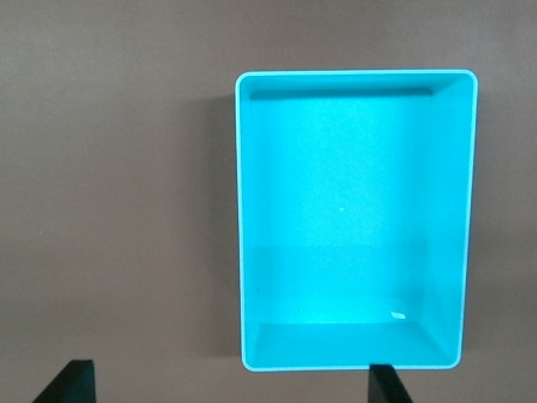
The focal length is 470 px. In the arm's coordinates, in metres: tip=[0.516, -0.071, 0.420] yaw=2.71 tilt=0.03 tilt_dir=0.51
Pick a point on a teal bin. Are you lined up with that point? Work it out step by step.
Teal bin: pixel (355, 158)
Spot straight below the gripper: (261, 203)
Offset right in the picture ~ 0.115 m
Offset up in the picture ~ 0.053 m
Picture right, in the arm's axes = (cos(yaw), sin(yaw)) = (cos(2.71), sin(2.71)) = (-0.908, 0.418)
Picture up, in the arm's axes = (-sin(yaw), cos(yaw)) = (-0.418, -0.908)
Move = offset right * picture right + offset up * picture up = 0.115 * (-0.908, 0.418) + 0.053 * (-0.418, -0.908) = (-0.127, 0.000) m
New position = tip + move = (0.516, -0.071) + (-0.127, 0.000) = (0.389, -0.071) m
Length of the move = sqrt((-0.127)**2 + 0.000**2) = 0.127 m
Lined up (within 0.02 m)? 0.127 >= 0.02, so no
